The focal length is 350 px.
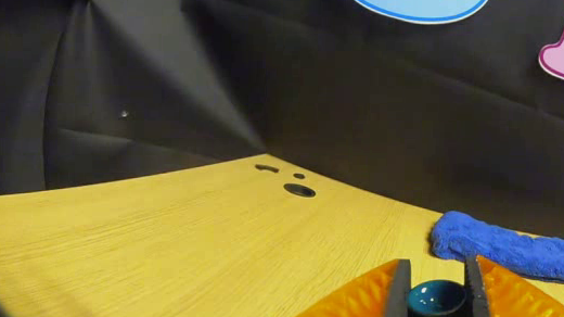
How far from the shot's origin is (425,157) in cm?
54.2

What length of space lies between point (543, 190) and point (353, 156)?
0.344 metres

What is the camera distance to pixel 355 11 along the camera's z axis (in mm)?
506

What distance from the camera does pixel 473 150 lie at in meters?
0.497

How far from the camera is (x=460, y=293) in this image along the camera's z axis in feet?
0.368

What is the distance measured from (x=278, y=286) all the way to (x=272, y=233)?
0.105 metres

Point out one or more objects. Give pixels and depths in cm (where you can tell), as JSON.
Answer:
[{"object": "dark teal teacup lid", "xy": [437, 302], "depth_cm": 11.2}, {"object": "wooden table", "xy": [157, 257]}, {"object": "folded blue cloth", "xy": [528, 253], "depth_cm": 36.6}]

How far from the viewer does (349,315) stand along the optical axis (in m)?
0.104

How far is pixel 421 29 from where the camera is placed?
0.471 meters

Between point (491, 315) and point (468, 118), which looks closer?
point (491, 315)

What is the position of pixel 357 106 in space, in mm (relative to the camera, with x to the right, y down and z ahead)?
(126, -98, 566)

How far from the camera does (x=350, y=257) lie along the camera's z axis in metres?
0.366

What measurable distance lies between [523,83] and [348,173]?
1.162ft

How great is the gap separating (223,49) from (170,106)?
0.508ft

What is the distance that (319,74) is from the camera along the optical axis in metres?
0.573

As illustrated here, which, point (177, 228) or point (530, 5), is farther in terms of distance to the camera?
point (530, 5)

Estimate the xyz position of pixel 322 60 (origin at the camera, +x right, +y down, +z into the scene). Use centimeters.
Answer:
(6.3, -18.5, 56.0)

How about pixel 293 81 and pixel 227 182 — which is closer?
pixel 227 182
